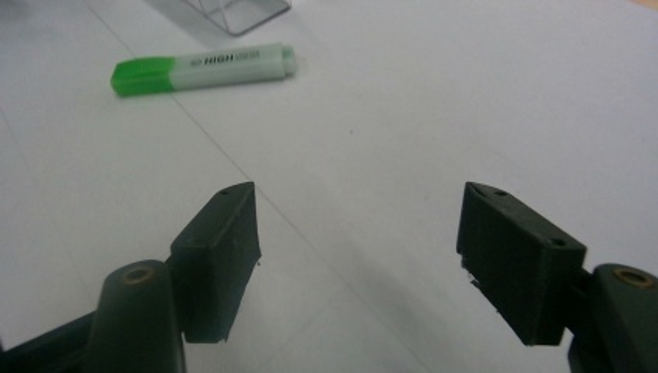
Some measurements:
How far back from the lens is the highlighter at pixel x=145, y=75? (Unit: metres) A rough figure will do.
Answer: 0.22 metres.
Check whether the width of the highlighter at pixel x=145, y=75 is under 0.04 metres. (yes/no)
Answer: Yes.
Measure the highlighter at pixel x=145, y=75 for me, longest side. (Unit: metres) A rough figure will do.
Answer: 0.12 metres.
